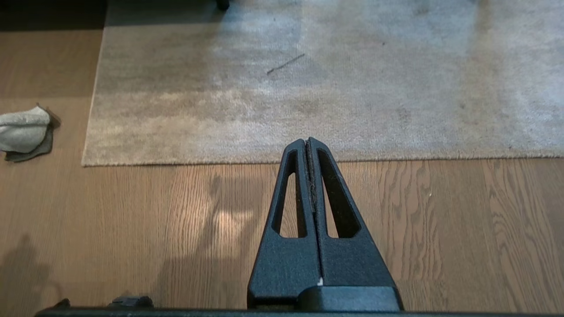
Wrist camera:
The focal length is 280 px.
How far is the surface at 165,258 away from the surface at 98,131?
36.5 cm

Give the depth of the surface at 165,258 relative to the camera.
64.2 cm

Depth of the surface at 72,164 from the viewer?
70.5 cm

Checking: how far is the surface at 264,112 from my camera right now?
71.1 cm

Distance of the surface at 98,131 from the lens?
71.5 cm

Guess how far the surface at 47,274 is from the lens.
64.4 cm

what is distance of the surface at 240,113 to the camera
71.2 cm

